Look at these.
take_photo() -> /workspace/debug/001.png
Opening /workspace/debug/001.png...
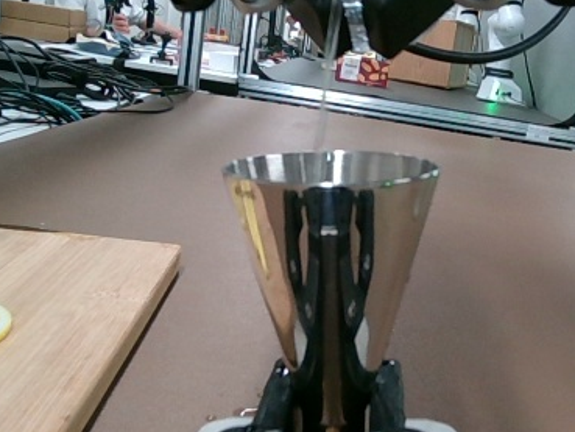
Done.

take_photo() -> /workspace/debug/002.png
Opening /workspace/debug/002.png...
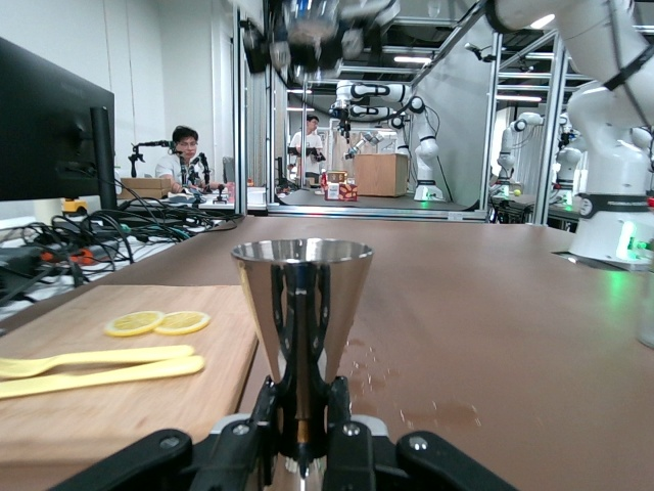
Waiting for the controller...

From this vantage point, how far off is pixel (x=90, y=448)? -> approximately 9.5 inches
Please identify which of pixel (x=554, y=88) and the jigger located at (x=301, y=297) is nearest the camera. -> the jigger located at (x=301, y=297)
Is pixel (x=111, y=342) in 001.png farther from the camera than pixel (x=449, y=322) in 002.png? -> no
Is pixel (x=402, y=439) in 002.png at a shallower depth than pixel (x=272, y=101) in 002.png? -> yes
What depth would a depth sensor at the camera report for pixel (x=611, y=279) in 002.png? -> approximately 28.7 inches
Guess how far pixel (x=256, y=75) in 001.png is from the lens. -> approximately 80.1 inches
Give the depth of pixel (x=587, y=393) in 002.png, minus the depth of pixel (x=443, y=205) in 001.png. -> -15.7 inches
